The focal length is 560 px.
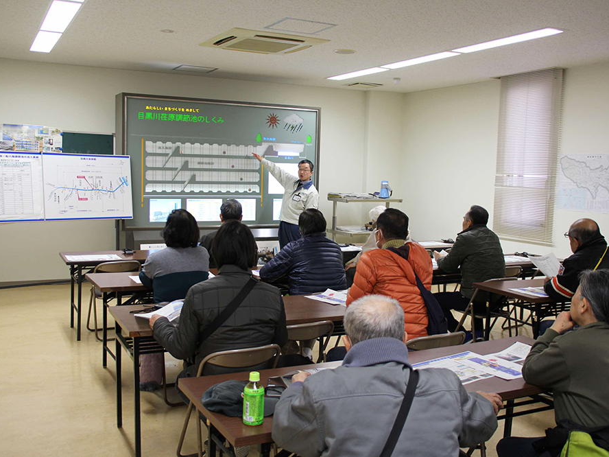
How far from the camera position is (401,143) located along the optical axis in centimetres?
889

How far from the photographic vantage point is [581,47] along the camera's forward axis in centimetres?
521

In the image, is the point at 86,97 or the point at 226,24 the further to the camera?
the point at 86,97

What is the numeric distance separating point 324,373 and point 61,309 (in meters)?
5.06

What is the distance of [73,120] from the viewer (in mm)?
6886

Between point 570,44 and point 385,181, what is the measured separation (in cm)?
368

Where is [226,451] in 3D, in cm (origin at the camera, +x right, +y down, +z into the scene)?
(-27, 78, 197)

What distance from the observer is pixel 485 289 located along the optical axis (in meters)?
4.21

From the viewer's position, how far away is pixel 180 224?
3495 millimetres

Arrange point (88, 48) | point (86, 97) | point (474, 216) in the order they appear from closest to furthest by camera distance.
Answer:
1. point (474, 216)
2. point (88, 48)
3. point (86, 97)

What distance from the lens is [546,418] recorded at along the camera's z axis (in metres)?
3.51

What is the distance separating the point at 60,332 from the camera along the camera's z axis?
16.5 ft

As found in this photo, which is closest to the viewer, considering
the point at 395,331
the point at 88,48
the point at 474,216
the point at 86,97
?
the point at 395,331

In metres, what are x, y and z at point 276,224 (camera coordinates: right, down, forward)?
(-0.39, -0.06, 7.69)

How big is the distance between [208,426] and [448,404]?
37.6 inches

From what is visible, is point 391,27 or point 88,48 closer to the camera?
point 391,27

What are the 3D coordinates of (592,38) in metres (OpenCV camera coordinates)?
(2.48, -1.64, 4.82)

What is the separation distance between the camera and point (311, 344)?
378 centimetres

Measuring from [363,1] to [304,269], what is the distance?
191cm

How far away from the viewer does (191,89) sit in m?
7.47

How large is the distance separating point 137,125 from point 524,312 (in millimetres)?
5061

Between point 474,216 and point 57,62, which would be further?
point 57,62

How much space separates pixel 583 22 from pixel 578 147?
228cm
